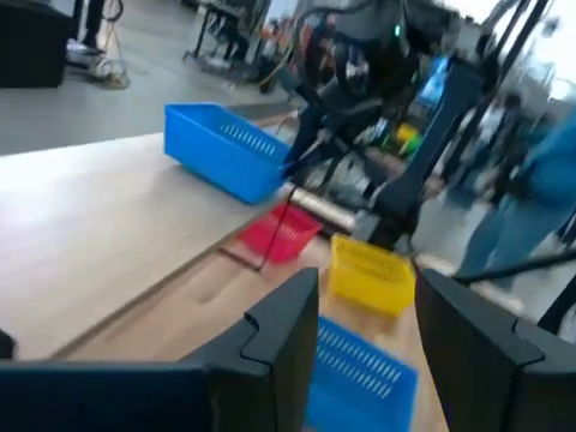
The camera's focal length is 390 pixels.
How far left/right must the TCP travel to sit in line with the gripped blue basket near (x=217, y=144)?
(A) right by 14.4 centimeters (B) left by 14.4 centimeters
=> B
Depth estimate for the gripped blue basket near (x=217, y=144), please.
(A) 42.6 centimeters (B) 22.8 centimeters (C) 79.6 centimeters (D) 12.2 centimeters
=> A
